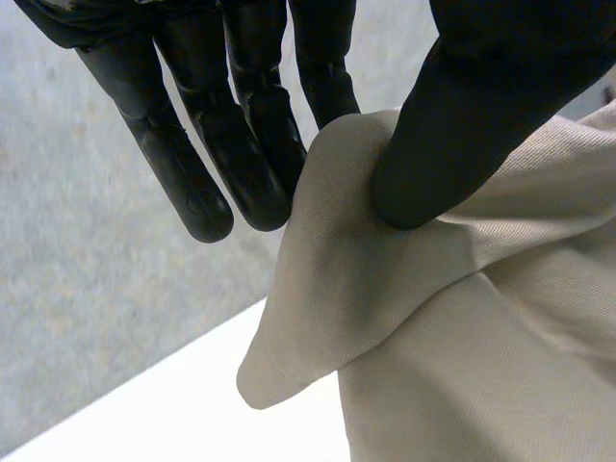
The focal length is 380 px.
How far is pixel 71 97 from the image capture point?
56.5cm

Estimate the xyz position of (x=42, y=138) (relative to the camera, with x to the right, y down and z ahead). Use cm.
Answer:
(-39.5, -14.3, 55.5)

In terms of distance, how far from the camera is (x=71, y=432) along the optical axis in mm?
576

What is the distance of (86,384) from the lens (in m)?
0.621

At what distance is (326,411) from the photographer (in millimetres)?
474

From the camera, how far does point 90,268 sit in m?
0.605

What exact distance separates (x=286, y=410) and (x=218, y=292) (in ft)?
0.921

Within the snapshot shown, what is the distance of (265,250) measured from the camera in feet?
2.420

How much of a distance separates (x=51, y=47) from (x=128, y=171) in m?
0.201

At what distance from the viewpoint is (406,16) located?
81.0 cm

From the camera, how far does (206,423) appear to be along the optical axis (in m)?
0.519

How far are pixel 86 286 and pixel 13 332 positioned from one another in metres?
0.116

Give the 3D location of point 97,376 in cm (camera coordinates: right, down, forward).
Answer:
(-35.4, 23.9, 62.8)

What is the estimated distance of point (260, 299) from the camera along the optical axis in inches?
29.32

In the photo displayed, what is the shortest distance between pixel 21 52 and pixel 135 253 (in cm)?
32.9

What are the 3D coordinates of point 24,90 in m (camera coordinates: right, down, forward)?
(-0.409, -0.206, 0.538)

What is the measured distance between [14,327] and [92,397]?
168 millimetres

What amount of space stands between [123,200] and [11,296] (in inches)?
8.43
